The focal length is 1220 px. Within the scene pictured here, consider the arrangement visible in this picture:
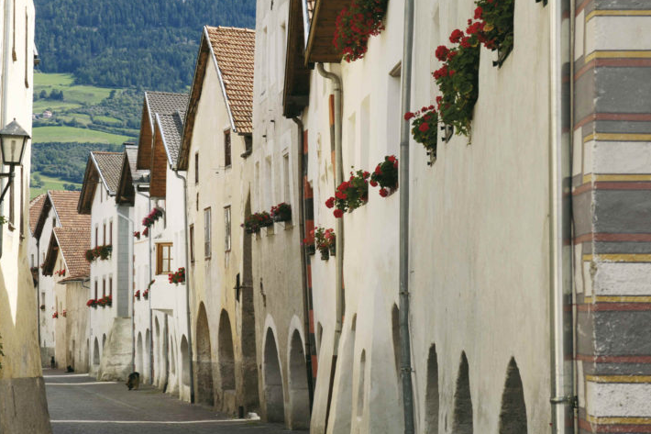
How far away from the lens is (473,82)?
9.66 meters

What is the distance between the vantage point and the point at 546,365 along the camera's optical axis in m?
7.42

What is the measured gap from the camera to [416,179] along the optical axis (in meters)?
13.2

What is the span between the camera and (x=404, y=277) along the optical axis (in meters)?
13.6

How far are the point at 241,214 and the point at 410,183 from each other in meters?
16.9

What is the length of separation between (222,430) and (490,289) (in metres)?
17.2

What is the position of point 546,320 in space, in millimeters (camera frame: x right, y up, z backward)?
(1345, -632, -7421)

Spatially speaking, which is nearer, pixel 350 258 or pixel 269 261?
pixel 350 258

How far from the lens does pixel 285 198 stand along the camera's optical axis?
83.8ft

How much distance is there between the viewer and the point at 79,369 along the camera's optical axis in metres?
64.6

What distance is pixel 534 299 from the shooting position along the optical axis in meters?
7.72

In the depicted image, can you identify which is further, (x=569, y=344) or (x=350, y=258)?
(x=350, y=258)

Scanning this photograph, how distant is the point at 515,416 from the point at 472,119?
2493 mm

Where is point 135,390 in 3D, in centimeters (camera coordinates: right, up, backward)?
(-695, -633, -4445)

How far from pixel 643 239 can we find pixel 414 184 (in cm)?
682

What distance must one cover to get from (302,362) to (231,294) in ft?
23.6

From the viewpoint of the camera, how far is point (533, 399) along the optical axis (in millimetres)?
7758

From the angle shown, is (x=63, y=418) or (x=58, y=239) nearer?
(x=63, y=418)

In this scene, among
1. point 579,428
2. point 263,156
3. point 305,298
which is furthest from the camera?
point 263,156

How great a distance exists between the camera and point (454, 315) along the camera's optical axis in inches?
424

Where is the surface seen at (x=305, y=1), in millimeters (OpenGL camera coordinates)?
(-344, 3758, -21254)

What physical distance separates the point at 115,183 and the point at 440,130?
148 feet

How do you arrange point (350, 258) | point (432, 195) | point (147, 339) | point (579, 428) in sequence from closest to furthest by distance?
point (579, 428), point (432, 195), point (350, 258), point (147, 339)
